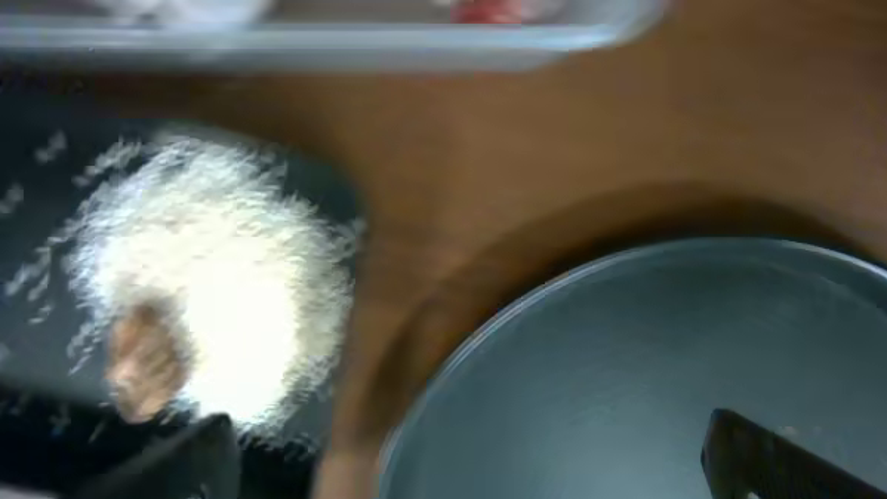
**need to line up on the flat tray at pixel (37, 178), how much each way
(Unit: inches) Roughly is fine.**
Aligning the claw with the flat tray at pixel (37, 178) in the gripper's frame takes 8 inches to the left and 0 inches up.

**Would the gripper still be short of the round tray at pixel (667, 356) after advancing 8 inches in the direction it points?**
No.

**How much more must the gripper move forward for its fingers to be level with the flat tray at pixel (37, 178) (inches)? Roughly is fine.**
The gripper's remaining advance to be level with the flat tray at pixel (37, 178) is 6 inches.

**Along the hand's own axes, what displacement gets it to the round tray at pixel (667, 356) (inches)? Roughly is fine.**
The TCP reaches the round tray at pixel (667, 356) after a tool-frame translation of 4 inches to the right, 3 inches down and 5 inches forward.

